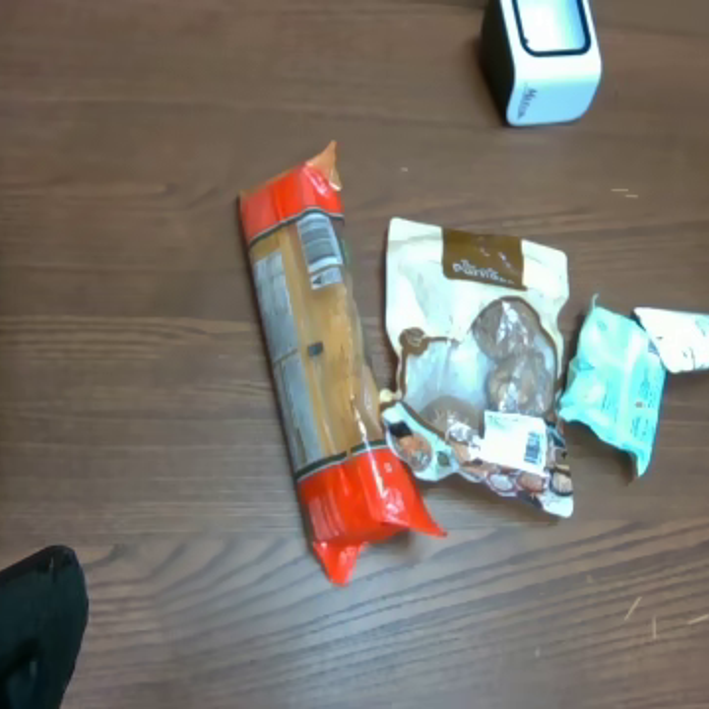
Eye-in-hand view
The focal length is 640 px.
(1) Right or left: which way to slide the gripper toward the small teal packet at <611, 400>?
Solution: right
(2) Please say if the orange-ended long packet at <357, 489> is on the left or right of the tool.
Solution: left
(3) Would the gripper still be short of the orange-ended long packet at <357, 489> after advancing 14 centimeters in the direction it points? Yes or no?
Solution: yes
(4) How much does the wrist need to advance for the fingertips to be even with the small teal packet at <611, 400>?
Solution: 34.3 centimeters
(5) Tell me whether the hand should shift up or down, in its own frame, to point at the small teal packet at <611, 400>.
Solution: down
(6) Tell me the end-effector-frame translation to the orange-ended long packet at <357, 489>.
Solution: 3.2 centimeters left, then 17.2 centimeters down, then 24.3 centimeters forward
